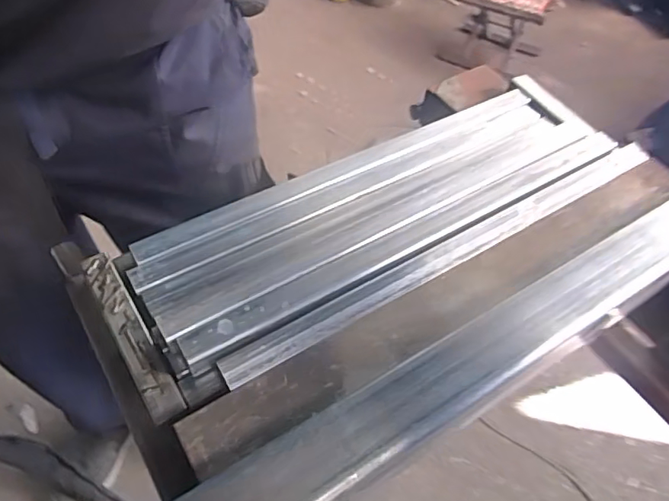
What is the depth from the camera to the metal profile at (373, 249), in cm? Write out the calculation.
Edge pixels: (184, 358), (612, 139)
Physical size across the view ≈ 33.5 cm
Size in pixels = sqrt((612 - 184)^2 + (358 - 139)^2) = 481 px
Focal length ≈ 550 px
Depth = focal length * physical size / size in pixels = 550 * 33.5 / 481 = 38.3 cm
